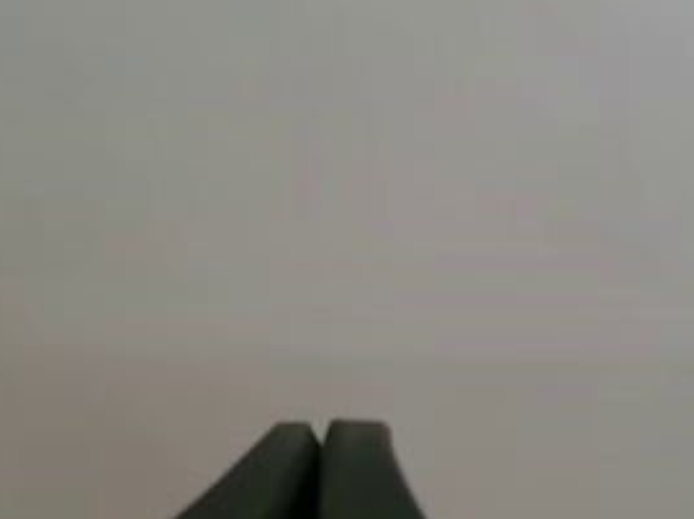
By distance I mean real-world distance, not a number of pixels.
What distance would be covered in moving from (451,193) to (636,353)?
4.03 inches

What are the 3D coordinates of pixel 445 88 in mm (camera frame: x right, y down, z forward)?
(37, -63, 363)

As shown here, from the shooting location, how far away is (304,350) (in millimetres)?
461

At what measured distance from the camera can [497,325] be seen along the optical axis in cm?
41.9

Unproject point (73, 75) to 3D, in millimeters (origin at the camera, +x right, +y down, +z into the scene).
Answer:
(-111, -76, 415)

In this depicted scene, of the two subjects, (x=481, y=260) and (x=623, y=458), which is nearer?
(x=481, y=260)

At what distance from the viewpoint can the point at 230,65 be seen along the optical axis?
0.387 m

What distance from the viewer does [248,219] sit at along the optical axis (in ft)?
1.404

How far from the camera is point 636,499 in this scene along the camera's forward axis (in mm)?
450

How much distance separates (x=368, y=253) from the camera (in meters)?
0.418

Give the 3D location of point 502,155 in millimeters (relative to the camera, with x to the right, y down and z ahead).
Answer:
(59, -40, 372)

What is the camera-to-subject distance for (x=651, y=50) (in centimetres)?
32.9

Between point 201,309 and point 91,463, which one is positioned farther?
point 91,463

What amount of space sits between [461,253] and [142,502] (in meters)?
0.259

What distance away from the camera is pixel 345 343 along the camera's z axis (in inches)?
17.74

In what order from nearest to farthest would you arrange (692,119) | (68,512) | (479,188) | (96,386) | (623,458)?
(692,119), (479,188), (623,458), (96,386), (68,512)

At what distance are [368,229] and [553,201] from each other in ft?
0.259

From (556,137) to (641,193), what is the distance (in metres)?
0.039

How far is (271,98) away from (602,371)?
177 mm

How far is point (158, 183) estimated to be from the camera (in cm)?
43.2

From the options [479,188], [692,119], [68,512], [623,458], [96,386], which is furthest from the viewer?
[68,512]

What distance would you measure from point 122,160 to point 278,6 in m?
0.110

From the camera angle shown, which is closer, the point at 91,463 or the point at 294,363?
the point at 294,363
